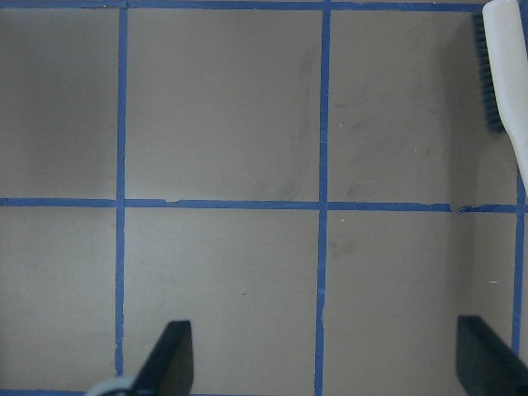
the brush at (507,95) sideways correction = Right by 9 in
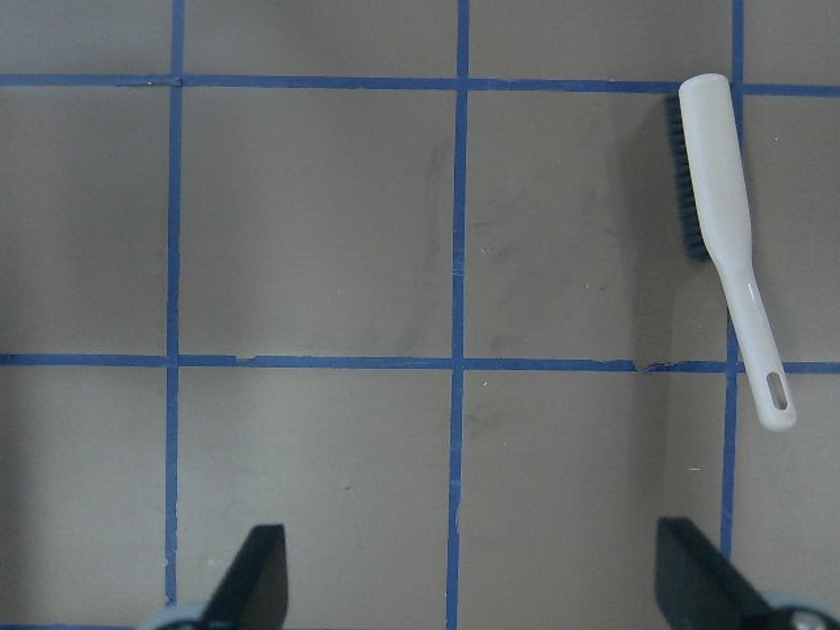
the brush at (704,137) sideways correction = Right by 8 in
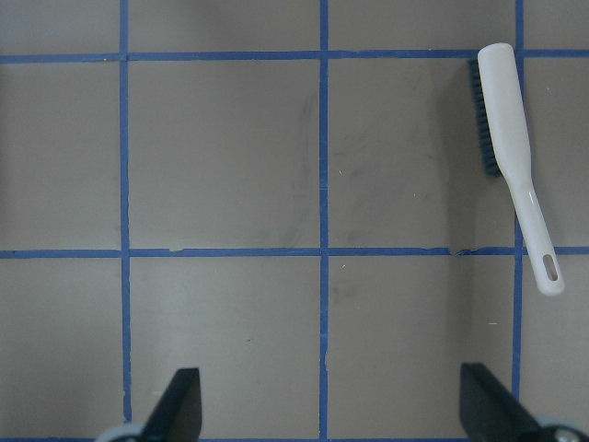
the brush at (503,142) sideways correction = Right by 8 in
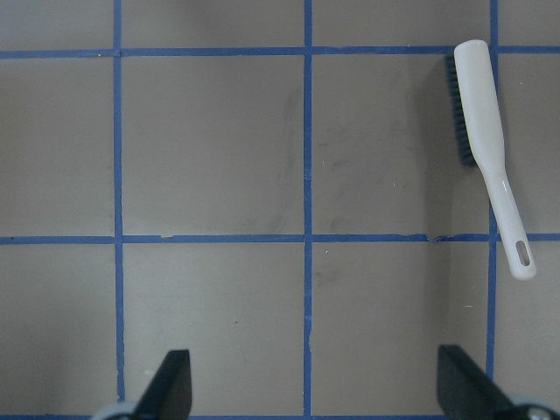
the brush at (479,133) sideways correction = Right by 8 in
